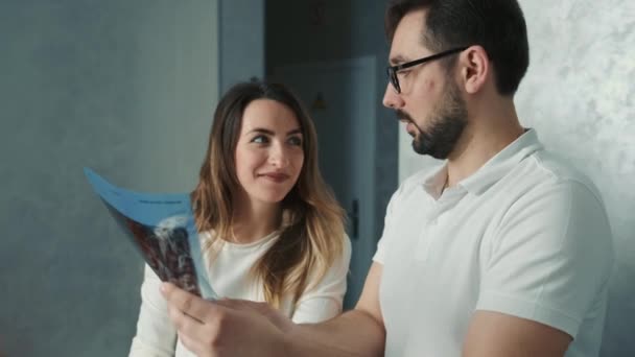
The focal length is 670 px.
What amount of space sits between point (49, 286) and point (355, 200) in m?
2.22

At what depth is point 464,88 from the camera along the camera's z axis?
1.23 m

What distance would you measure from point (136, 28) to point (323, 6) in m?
1.90

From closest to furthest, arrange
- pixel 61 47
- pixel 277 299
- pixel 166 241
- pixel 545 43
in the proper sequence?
1. pixel 166 241
2. pixel 545 43
3. pixel 277 299
4. pixel 61 47

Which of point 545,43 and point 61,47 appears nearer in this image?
point 545,43

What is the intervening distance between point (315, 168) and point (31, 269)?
163 cm

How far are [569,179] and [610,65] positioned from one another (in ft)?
1.20

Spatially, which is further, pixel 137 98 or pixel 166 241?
pixel 137 98

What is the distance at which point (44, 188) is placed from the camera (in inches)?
117

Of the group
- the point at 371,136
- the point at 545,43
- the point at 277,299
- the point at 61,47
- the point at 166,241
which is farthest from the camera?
the point at 371,136

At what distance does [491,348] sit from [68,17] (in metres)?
2.65

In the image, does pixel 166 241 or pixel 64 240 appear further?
pixel 64 240

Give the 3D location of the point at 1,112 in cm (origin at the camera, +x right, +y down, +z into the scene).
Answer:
(-135, -28, 284)

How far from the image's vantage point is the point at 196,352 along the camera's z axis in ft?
3.31

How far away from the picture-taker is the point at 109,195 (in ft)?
3.08

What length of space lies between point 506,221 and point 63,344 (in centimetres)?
255

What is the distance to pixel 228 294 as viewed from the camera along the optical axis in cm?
175

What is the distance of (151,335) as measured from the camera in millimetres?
1774

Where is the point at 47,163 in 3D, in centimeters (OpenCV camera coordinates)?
(-120, -7, 296)

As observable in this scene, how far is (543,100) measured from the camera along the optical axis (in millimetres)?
1418

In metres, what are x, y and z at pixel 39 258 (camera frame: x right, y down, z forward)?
(-1.24, 0.36, 2.96)

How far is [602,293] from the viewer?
1096 mm

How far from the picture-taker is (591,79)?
52.2 inches
